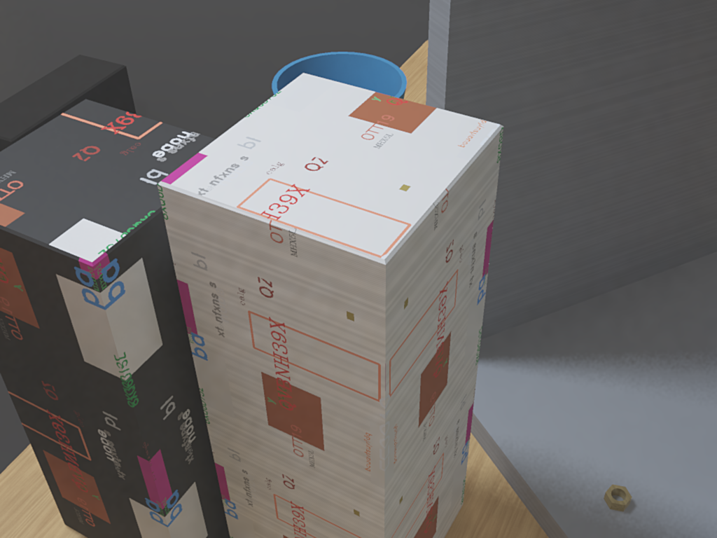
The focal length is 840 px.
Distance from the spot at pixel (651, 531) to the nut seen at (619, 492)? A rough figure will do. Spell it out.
twenty millimetres
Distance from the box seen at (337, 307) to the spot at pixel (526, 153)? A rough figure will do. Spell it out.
one hundred eighty-one millimetres
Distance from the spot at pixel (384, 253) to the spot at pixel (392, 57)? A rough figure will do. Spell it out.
two thousand four hundred sixty millimetres
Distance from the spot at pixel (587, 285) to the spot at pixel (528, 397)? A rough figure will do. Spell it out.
eighty-one millimetres
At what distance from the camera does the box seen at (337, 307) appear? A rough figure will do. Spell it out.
two hundred twenty-six millimetres
